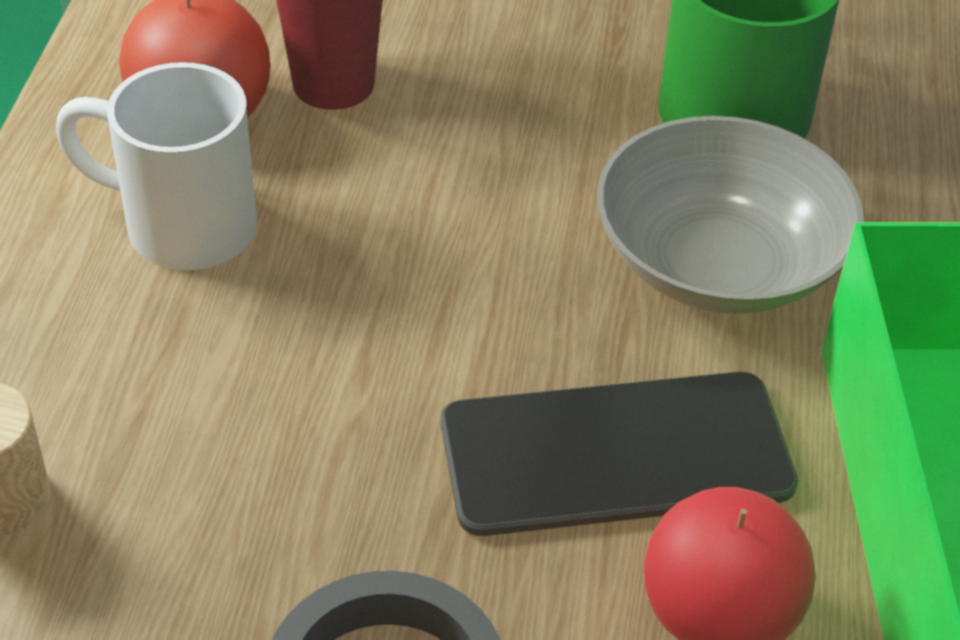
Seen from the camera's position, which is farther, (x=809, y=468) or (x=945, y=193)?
(x=945, y=193)

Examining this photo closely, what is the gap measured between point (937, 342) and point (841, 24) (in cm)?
26.8

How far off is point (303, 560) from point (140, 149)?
0.709ft

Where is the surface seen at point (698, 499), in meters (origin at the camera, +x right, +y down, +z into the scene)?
(0.091, 0.075, 0.702)

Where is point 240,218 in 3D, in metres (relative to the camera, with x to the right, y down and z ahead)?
(-0.122, -0.052, 0.862)

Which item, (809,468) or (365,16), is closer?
(809,468)

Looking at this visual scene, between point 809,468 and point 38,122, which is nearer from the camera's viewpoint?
point 809,468

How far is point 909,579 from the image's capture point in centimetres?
69.0

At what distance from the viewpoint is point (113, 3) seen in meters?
1.02

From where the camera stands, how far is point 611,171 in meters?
0.87

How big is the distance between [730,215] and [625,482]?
0.639ft

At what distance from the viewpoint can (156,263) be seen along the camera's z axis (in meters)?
0.87

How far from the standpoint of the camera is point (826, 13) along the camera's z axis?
879mm

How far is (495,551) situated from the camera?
29.65 inches

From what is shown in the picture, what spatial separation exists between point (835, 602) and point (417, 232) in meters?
0.30

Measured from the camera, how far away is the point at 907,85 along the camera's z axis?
986mm

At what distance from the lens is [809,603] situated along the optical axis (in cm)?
69.6
